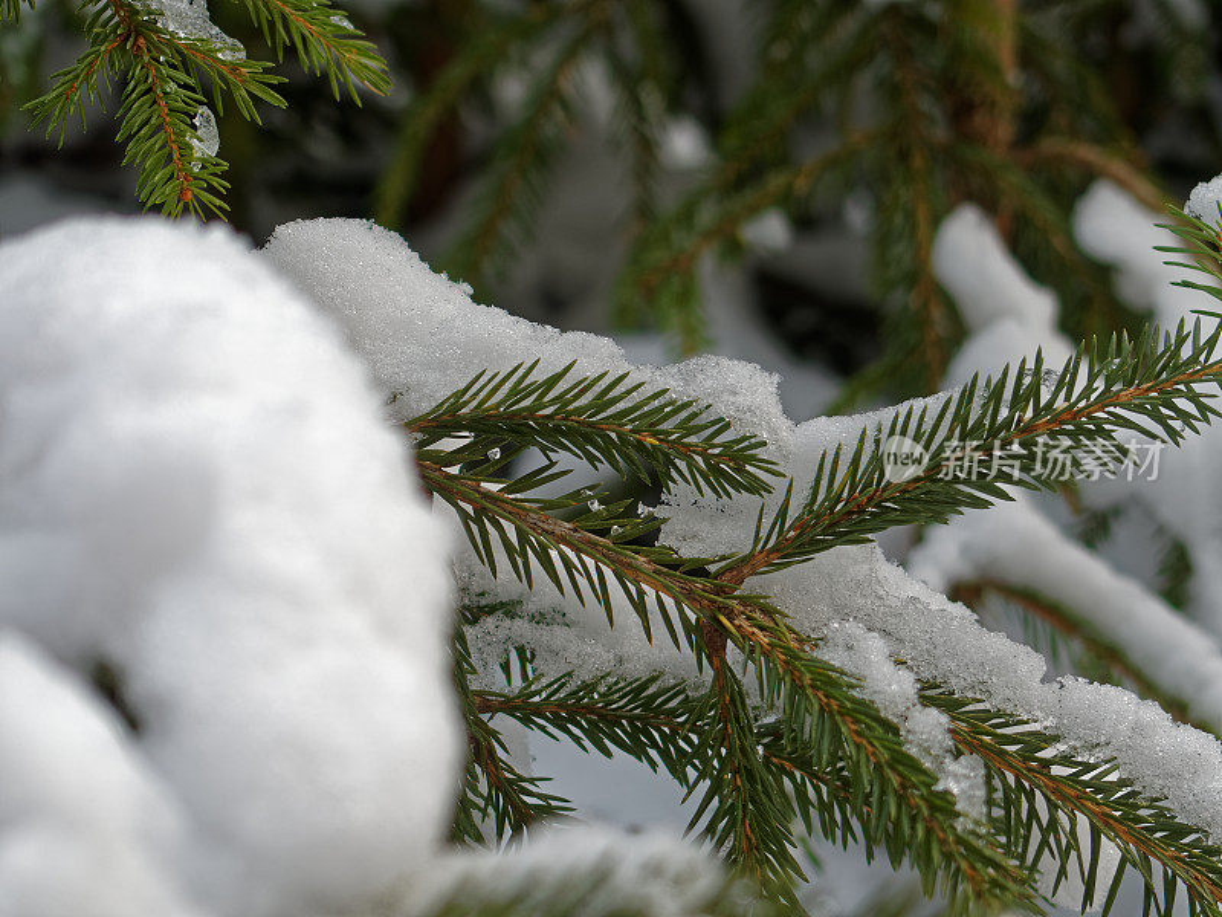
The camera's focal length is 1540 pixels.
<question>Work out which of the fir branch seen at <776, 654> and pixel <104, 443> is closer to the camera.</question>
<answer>pixel <104, 443></answer>
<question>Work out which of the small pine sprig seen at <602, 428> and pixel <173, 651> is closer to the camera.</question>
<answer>pixel <173, 651></answer>
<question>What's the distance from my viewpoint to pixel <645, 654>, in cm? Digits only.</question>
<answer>34.3</answer>
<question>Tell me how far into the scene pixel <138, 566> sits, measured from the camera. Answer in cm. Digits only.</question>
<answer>23.7</answer>
